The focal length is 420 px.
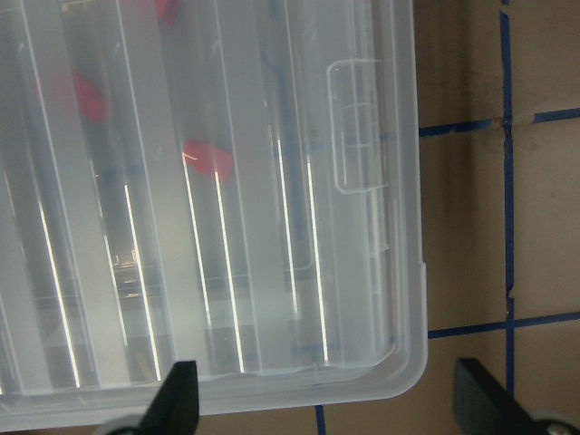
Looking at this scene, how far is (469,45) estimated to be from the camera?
0.439 meters

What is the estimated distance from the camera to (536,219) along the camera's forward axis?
1.564 ft

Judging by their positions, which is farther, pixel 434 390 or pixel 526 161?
pixel 434 390

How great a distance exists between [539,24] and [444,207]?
0.703 ft

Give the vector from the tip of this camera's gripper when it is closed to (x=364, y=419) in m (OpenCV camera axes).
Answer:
(0.075, 0.194, 0.361)

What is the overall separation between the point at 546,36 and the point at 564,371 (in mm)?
395

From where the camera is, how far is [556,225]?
478 millimetres

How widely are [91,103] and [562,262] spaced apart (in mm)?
522

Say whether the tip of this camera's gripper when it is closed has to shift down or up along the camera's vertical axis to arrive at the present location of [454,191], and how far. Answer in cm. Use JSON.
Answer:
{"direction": "up", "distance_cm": 8.6}

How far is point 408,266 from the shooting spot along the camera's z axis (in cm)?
29.6

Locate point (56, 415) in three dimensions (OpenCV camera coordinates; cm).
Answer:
(-17.9, 15.1, 31.2)

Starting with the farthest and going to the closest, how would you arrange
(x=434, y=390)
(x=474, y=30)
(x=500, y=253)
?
(x=434, y=390)
(x=500, y=253)
(x=474, y=30)

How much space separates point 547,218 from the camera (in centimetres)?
47.7

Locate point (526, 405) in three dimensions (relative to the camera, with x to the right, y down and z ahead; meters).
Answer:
(0.289, 0.240, 0.523)

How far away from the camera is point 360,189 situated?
1.000 feet

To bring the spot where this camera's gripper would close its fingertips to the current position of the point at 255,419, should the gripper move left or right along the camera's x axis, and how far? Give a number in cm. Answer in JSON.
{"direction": "left", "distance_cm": 6.1}

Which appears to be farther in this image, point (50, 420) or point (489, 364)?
point (489, 364)

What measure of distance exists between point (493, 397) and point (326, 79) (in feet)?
0.845

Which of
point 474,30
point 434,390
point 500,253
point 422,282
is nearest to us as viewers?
point 422,282

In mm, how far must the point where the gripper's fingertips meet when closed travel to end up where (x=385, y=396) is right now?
169

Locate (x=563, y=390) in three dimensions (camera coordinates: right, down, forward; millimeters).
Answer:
(334, 219, 519)

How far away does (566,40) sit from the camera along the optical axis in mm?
439

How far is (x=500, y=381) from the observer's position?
0.516 metres

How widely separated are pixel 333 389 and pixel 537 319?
0.325 m

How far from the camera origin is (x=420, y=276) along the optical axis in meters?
0.296

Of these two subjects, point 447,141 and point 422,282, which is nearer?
point 422,282

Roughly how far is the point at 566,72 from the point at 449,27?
0.137 meters
